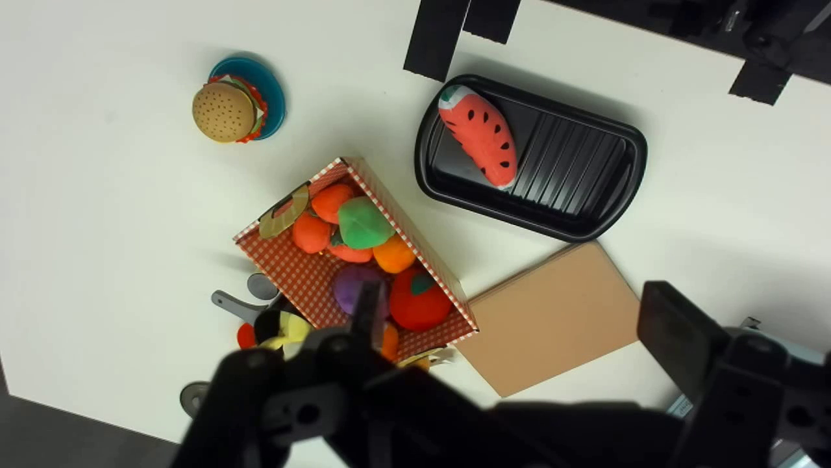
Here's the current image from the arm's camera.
The toy burger stays where it is. Does the watermelon slice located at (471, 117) need to be moved left or right to reach it?
=> left
In this image, would the toy burger be right or left of the black tray located at (581, 151)?
=> left
Is the watermelon slice too wide to fit between the fingers when they open to 10 centimeters? (yes/no)
=> no
